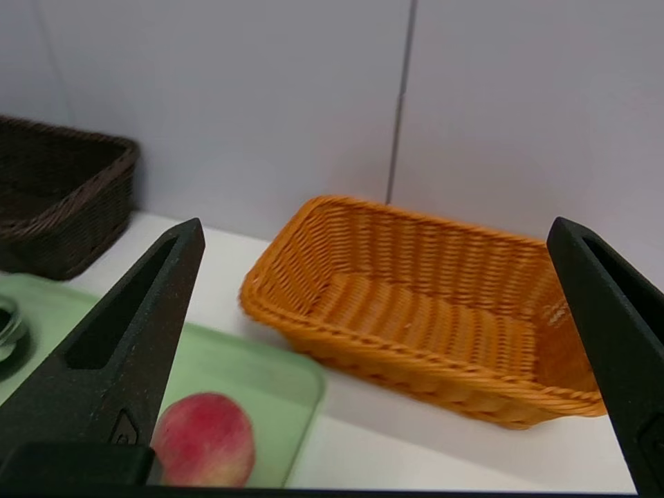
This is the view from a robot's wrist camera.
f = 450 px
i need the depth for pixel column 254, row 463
The depth is 32.3 cm.
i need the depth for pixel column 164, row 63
The depth is 48.1 cm.
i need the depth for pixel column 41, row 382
The depth is 7.4 cm.
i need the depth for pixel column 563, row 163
The depth is 40.8 cm.
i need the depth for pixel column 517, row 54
The depth is 36.9 cm.
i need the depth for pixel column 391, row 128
The depth is 43.9 cm.
